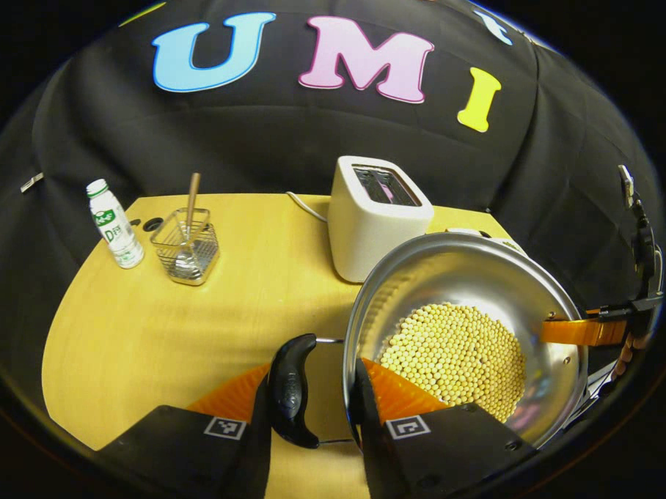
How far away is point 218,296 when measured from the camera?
35.2 cm

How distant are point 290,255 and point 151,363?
0.34m

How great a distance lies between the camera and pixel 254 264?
0.42 m

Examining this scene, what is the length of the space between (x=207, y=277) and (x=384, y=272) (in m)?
0.33

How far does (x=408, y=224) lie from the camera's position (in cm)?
31.9

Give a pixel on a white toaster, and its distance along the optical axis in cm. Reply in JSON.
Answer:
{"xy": [372, 215], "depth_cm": 30.6}

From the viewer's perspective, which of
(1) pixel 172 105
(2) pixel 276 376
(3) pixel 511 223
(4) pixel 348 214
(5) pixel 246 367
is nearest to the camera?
(2) pixel 276 376

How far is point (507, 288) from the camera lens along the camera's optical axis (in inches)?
8.80

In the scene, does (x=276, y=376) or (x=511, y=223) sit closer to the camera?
(x=276, y=376)

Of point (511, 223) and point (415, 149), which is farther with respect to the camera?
point (511, 223)

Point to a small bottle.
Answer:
(116,223)

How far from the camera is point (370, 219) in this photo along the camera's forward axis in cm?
31.0

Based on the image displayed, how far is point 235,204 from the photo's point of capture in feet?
1.84

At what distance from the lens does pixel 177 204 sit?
532mm

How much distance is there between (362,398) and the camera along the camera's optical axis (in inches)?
3.46

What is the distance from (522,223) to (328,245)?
894 millimetres

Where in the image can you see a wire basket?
[185, 246]

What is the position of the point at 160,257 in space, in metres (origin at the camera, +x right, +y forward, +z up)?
(-0.269, 0.303, -0.012)

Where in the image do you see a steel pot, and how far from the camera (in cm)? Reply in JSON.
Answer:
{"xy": [471, 281], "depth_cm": 23.1}

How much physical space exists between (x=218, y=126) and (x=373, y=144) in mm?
454

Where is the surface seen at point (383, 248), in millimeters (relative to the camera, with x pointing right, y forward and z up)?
(75, 351, 2)
